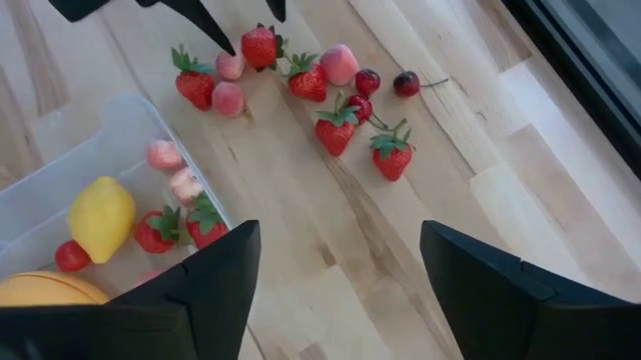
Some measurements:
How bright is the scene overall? Brightly and evenly lit
How far does the surface at x=137, y=265 sit from the surface at x=134, y=279 in millimeters? Roughly is fine. 11
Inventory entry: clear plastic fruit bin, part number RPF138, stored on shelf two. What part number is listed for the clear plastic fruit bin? The part number listed is RPF138.
How far is the surface at x=31, y=35 away from the surface at x=48, y=178 in millimeters? Roughly is fine. 140
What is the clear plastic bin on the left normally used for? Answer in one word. Storage
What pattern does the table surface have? Wood grain in planks
distance from camera to the yellow lemon located at x=101, y=219 in millimeters? Roughly is fine. 232
Calculate the distance from the surface at x=341, y=193 to the yellow lemon located at x=101, y=219. Measure in millimeters. Roughly is fine. 182
